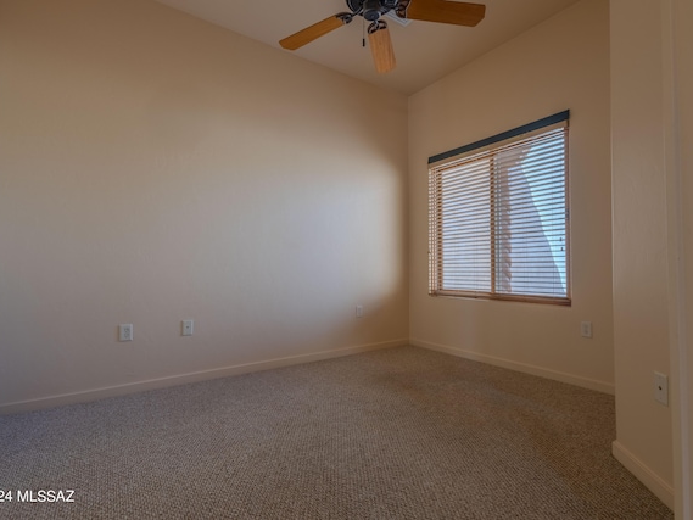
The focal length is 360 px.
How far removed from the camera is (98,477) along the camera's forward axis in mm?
1519

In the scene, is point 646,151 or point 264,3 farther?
point 264,3

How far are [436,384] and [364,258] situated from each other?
151 cm

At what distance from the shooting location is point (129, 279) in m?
2.58

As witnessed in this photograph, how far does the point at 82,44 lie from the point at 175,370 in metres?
2.34

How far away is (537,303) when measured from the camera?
286 cm

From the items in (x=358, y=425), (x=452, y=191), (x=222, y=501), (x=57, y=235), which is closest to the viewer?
(x=222, y=501)

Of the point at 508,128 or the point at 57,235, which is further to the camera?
the point at 508,128

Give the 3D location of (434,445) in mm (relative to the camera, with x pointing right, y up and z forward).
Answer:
(431, -904, 1735)

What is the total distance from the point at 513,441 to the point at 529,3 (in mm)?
2972

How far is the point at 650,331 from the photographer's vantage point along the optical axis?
139cm

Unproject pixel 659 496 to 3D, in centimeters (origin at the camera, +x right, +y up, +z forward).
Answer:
(116, -88, 129)

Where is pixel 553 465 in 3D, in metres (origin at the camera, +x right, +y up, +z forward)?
(0.90, -0.90, 1.53)

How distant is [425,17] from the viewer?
202cm

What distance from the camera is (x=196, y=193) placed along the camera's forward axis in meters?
2.85

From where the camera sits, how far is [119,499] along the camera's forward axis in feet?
4.50

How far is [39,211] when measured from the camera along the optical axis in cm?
231

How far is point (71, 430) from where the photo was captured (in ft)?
6.49

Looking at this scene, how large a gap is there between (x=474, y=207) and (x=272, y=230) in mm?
1908

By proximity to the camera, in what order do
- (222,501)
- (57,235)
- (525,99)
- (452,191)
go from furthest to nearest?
(452,191)
(525,99)
(57,235)
(222,501)

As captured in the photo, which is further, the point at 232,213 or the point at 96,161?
the point at 232,213

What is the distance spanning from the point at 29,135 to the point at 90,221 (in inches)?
23.3

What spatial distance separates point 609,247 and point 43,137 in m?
3.80
